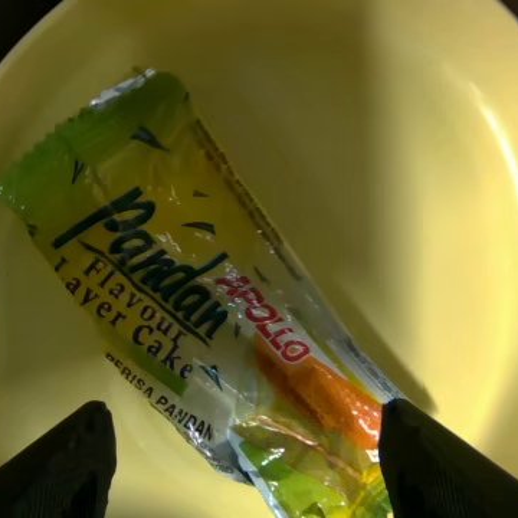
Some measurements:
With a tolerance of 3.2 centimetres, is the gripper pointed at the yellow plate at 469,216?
No
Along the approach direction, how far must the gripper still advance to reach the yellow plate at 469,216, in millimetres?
65
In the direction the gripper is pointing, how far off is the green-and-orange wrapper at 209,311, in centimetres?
2.4
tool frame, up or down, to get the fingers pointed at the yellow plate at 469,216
up
